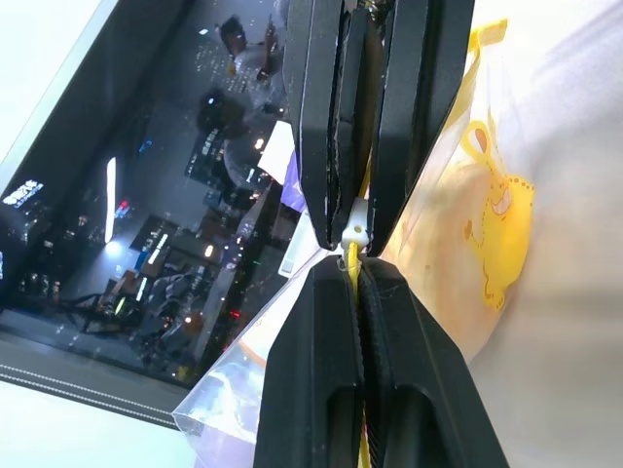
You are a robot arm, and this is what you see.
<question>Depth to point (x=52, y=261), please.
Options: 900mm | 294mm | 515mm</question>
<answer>900mm</answer>
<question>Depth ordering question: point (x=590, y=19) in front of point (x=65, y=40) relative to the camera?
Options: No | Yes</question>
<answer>Yes</answer>
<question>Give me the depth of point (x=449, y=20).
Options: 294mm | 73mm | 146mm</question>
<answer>73mm</answer>
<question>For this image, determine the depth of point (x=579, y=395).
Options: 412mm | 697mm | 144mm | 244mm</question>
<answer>144mm</answer>
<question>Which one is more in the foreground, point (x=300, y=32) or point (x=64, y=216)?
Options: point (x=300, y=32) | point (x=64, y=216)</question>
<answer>point (x=300, y=32)</answer>
